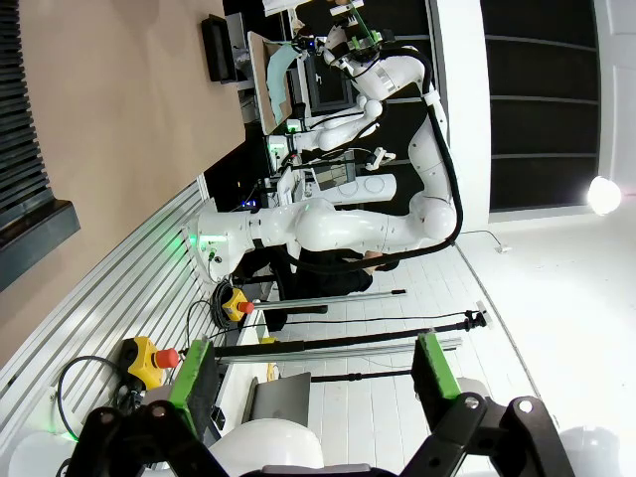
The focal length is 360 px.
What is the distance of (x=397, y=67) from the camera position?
0.84 meters

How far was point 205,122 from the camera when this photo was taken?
2.467 feet

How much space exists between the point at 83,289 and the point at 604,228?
21.239 feet

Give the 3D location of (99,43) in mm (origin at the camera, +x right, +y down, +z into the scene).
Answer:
(-294, -272, 370)

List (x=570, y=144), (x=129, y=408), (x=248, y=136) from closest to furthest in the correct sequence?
(x=129, y=408), (x=248, y=136), (x=570, y=144)

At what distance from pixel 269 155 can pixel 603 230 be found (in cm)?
546.0

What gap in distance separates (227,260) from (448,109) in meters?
4.31

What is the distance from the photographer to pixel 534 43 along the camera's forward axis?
4.02 m

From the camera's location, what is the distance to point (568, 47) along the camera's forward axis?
395.1 cm

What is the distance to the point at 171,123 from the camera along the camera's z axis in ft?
1.95

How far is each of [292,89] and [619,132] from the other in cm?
505.7

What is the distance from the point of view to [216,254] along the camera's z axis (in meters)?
1.00

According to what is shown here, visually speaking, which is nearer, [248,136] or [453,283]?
[248,136]

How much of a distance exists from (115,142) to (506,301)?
4.03 m

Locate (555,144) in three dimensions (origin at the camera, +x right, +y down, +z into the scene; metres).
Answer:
(3.776, -1.578, 4.695)

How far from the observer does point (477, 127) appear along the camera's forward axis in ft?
14.69

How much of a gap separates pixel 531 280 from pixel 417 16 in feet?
12.14

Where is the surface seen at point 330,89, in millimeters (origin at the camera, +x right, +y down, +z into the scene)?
(184, -2140, 4694)

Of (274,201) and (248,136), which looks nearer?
(248,136)

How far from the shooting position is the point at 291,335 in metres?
3.50

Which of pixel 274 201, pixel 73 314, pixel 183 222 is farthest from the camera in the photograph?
pixel 274 201

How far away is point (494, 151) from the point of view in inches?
190.08

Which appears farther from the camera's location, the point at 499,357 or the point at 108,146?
the point at 499,357
